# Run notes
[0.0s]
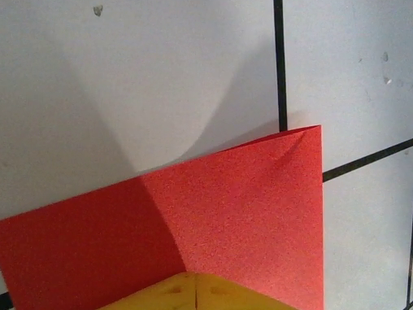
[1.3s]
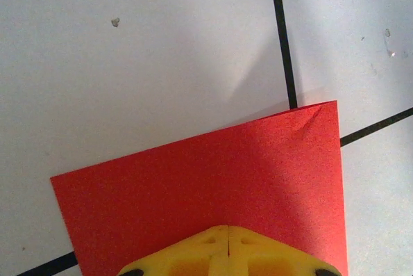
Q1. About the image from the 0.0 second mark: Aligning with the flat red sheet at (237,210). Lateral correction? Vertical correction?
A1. 1.3 centimeters to the right and 2.0 centimeters up

